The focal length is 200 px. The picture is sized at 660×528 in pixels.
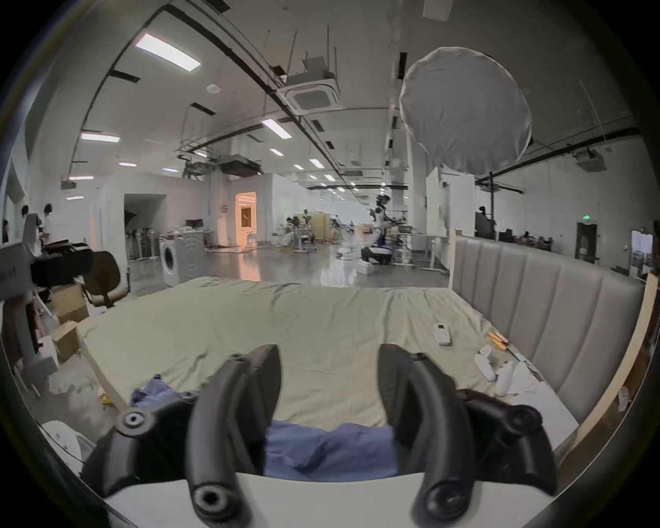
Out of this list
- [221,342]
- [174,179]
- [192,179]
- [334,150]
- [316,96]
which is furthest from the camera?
[334,150]

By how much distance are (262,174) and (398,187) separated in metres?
5.44

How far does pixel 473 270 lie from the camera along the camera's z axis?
2.669 feet

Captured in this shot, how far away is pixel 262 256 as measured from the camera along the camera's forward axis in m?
5.53

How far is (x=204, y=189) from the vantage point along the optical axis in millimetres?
6704

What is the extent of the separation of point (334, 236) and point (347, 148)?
392.7 centimetres

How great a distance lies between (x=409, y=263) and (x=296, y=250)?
11.328 feet

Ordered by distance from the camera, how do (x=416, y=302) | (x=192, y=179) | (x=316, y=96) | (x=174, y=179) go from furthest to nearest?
(x=192, y=179) > (x=174, y=179) > (x=316, y=96) > (x=416, y=302)

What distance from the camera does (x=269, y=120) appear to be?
3.61 meters

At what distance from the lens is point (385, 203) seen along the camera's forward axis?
4212 mm

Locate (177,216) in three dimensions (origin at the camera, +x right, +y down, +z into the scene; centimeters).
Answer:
(-566.1, -178.3, 563.5)

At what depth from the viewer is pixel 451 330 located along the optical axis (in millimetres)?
642

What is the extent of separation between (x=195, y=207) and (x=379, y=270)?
730.6cm

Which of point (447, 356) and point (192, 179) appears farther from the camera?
point (192, 179)

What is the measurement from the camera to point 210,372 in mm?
435

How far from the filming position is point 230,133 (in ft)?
14.29

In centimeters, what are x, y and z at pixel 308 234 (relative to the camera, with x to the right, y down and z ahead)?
(-80.0, -110.6, 719.3)

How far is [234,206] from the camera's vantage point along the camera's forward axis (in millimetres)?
7246

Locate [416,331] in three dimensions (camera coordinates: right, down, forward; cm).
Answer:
(32.9, 25.8, 67.5)

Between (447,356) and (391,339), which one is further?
(391,339)

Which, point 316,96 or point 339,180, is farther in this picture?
point 339,180

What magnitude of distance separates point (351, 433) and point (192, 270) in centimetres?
311.6

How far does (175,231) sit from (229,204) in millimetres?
5688
